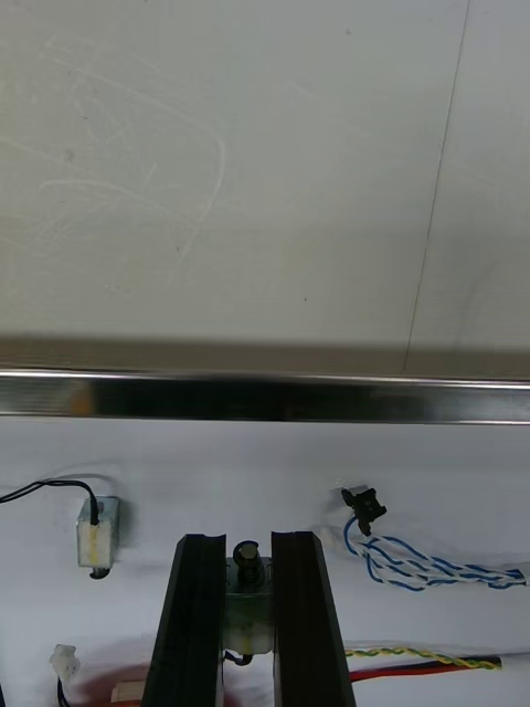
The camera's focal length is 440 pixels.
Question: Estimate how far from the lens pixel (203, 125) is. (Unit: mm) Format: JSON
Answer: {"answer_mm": 103}

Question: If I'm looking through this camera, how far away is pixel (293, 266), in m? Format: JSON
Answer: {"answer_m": 0.116}

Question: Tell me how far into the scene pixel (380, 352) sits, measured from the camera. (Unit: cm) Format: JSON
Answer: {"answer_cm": 12.7}

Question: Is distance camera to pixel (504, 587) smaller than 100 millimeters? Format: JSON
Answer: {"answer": false}

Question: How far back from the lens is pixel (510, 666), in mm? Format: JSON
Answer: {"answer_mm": 184}

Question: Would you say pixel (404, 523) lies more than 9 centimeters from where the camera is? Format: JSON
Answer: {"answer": true}

